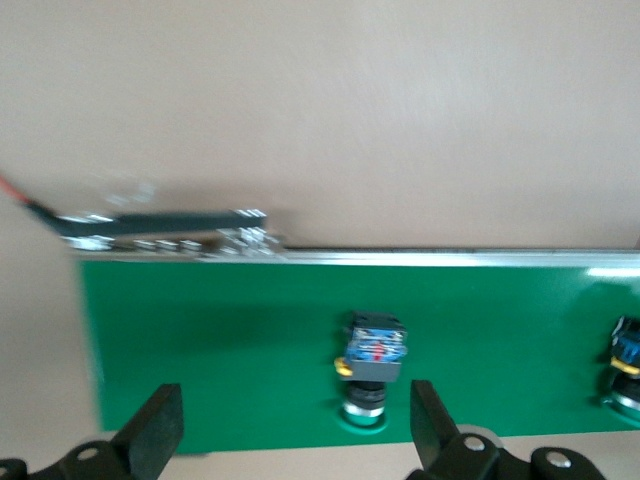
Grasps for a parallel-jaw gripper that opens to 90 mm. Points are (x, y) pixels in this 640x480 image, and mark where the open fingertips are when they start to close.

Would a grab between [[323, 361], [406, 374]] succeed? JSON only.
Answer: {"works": true}

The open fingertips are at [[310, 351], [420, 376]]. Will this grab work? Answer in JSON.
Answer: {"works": true}

